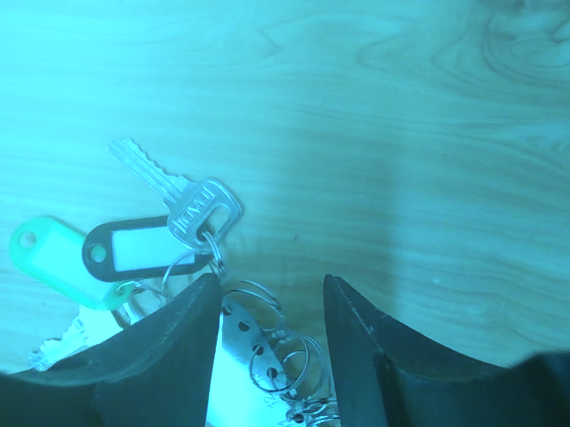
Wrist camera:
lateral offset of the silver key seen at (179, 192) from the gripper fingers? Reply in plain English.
Laterally, the silver key seen at (179, 192) lies away from the gripper tips by 2.9 cm to the left.

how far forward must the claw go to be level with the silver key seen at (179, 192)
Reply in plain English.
Counting only the direction the gripper points, the silver key seen at (179, 192) is ahead of the jaw tips by 2.5 cm.

